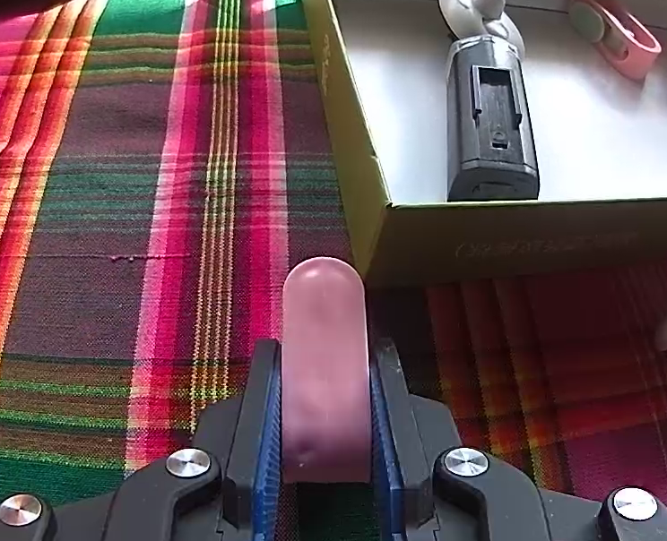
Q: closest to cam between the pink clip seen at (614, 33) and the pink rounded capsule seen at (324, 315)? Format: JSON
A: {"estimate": "pink rounded capsule"}
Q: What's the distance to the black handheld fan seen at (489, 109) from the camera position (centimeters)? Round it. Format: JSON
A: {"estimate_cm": 16}
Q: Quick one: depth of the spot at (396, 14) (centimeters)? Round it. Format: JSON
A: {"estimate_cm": 21}
